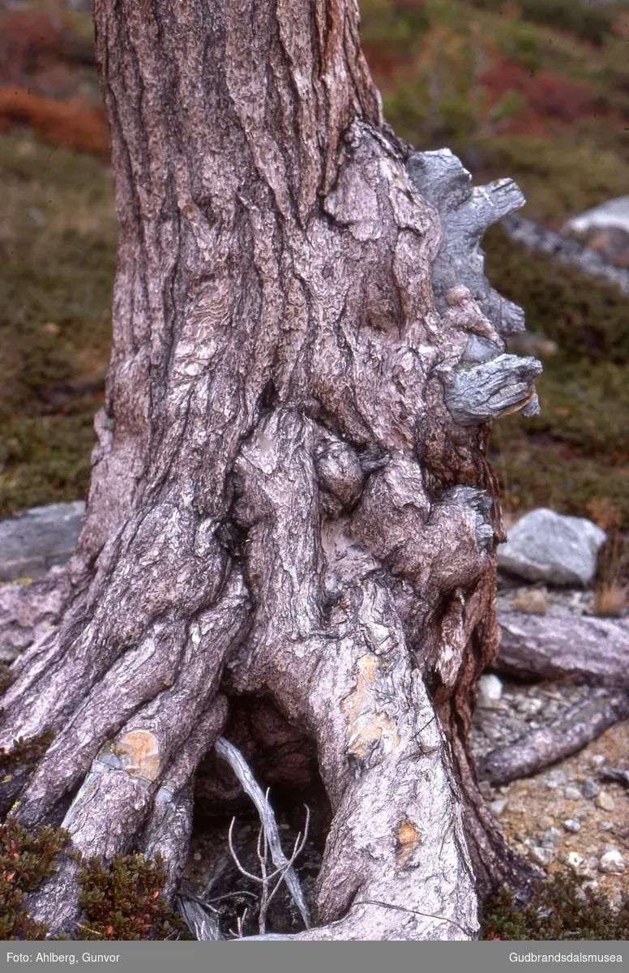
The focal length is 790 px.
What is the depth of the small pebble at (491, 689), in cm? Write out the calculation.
Opposite edges: (490, 673), (490, 708)
Physical span ≈ 21.7 cm
Apparent span = 708 - 673 = 35 px
Depth = focal length × physical span / apparent span = 790 × 21.7 / 35 = 489.8 cm
